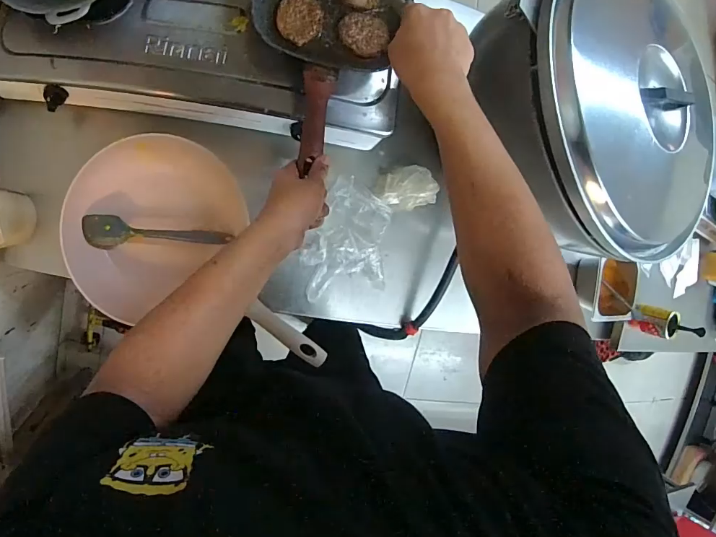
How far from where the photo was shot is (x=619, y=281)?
983mm

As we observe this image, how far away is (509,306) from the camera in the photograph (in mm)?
407

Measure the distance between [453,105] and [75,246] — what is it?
2.015 ft

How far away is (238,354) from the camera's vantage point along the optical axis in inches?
22.29

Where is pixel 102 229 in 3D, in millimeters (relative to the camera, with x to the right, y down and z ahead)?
(-408, -58, 629)

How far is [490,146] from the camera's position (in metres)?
0.408

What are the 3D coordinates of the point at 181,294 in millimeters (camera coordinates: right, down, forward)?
(-188, 31, 453)

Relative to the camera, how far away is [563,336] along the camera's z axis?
0.362 metres

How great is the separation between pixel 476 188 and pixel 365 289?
0.436 metres

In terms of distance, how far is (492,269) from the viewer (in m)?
0.412

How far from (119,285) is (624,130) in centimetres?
81.1

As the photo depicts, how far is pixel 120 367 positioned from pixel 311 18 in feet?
1.776

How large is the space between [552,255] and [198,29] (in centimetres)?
57.3

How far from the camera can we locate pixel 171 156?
0.680 m

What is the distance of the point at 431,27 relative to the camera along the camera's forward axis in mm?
412

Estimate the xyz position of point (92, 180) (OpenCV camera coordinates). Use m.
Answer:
(-0.425, -0.138, 0.617)

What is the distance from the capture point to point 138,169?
0.680 m
